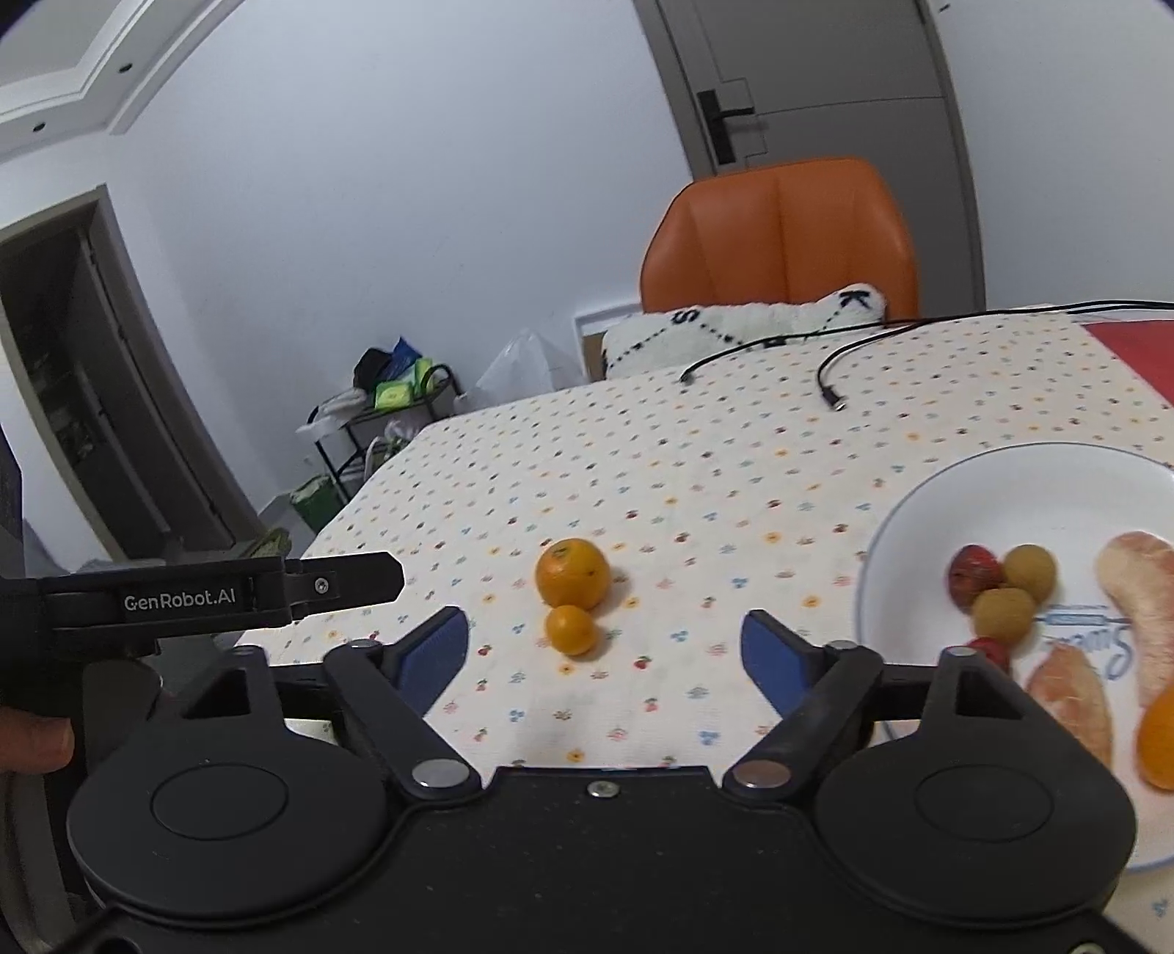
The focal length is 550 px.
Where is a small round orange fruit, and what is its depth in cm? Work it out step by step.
Position in the image: (572, 574)
Edges: (535, 574), (610, 574)
Size in the image = 610 − 535 = 75 px
Actual size ≈ 3.8 cm
Distance = focal length × actual size ÷ size in the image = 550 × 3.8 ÷ 75 = 27.9 cm
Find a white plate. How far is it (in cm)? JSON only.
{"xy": [1065, 498], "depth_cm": 19.4}
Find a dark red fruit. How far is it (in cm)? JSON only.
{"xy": [976, 571], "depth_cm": 18.0}
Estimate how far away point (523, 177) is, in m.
1.53
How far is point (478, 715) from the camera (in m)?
0.24
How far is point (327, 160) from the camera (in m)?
1.55
